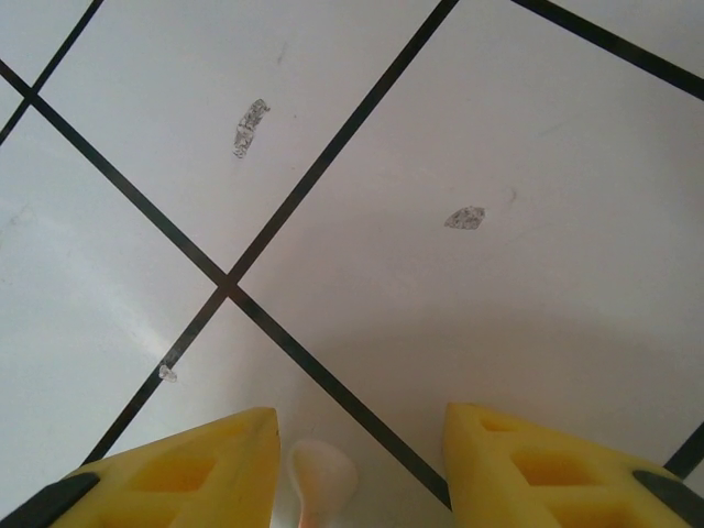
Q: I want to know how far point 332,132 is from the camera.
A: 11.1 centimeters
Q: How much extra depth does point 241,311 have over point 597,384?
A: 2.3 centimeters
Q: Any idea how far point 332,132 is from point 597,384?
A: 8.4 centimeters
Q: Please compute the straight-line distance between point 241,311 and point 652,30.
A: 11.5 centimeters
